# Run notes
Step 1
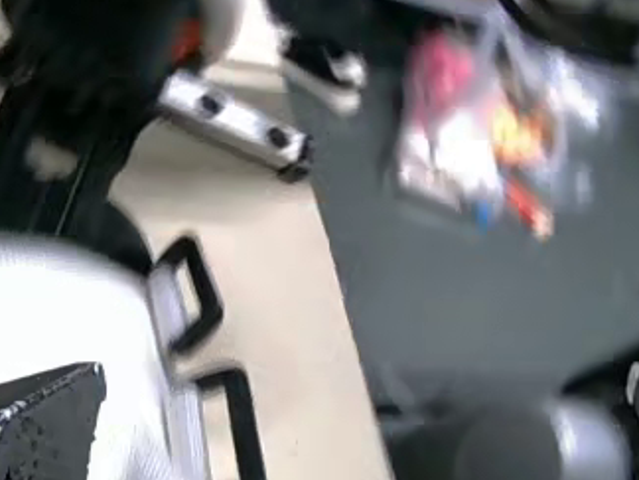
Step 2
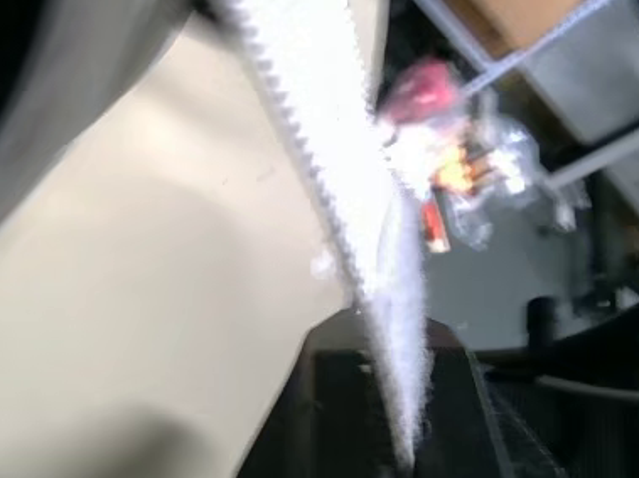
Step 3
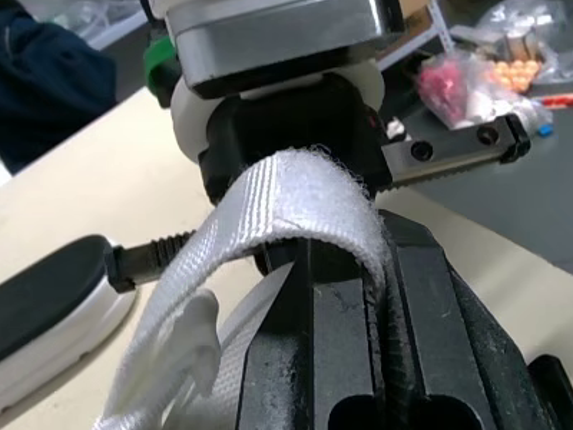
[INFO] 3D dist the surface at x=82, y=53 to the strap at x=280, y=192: 92.3 centimetres.
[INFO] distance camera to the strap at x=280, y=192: 7.9 centimetres.
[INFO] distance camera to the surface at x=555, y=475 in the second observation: 6.4 centimetres.
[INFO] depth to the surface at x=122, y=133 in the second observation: 13.2 centimetres.
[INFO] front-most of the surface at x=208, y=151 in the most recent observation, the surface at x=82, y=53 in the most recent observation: The surface at x=208, y=151 in the most recent observation.
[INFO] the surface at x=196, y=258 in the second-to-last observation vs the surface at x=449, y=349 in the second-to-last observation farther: The surface at x=196, y=258 in the second-to-last observation.
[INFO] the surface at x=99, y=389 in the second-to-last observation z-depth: 10.7 centimetres.
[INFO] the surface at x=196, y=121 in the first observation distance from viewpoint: 21.0 centimetres.
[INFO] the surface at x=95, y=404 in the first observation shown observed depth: 9.7 centimetres.
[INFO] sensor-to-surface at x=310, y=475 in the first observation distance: 21.6 centimetres.
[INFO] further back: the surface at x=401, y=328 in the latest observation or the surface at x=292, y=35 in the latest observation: The surface at x=292, y=35 in the latest observation.
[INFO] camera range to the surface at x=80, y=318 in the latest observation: 28.6 centimetres.
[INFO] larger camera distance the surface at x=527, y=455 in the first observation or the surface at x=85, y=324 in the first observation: The surface at x=527, y=455 in the first observation.
